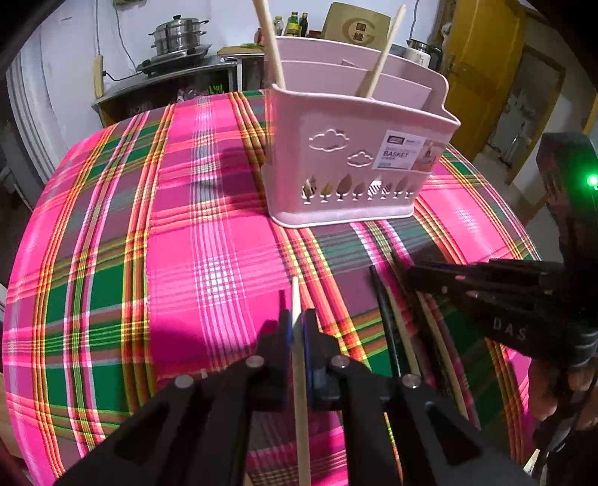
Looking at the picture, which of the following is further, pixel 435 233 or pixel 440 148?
pixel 435 233

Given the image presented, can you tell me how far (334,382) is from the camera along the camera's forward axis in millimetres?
71

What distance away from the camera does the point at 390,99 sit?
0.144 meters

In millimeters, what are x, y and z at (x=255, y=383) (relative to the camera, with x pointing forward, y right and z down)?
(72, -14, 45)

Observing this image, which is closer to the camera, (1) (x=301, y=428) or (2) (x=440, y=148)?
(1) (x=301, y=428)

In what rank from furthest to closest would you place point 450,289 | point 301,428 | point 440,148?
point 440,148 > point 450,289 > point 301,428

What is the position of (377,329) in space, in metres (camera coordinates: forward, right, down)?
(0.145, 0.056, 0.050)

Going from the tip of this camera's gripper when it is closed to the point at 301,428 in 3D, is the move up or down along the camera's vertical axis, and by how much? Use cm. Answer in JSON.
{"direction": "down", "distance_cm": 5.4}

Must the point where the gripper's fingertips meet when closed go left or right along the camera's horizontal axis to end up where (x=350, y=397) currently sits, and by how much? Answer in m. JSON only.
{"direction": "right", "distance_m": 0.017}

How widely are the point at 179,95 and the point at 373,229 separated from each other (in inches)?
45.78

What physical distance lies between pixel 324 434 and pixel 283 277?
11.0 centimetres

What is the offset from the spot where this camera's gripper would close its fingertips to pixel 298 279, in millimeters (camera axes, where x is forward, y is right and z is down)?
(30, 2, -19)

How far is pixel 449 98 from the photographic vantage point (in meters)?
0.949

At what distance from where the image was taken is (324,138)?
0.126 metres

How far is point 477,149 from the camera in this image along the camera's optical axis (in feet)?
4.536

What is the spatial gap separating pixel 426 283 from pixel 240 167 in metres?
0.206

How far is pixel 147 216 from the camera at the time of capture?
0.180m

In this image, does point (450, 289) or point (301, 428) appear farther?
point (450, 289)

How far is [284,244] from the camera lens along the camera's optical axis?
0.577 ft

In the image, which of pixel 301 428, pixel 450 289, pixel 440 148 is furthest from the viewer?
pixel 440 148

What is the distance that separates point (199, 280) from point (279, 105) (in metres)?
0.126

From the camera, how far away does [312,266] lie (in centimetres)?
16.7

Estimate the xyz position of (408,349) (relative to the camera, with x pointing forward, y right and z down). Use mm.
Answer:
(138, 79, 65)

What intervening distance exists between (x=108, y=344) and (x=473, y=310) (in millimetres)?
230

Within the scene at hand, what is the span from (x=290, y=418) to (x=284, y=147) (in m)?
0.164

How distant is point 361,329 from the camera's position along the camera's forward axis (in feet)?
0.474

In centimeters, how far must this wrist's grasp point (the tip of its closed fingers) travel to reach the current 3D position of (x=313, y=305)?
2.4
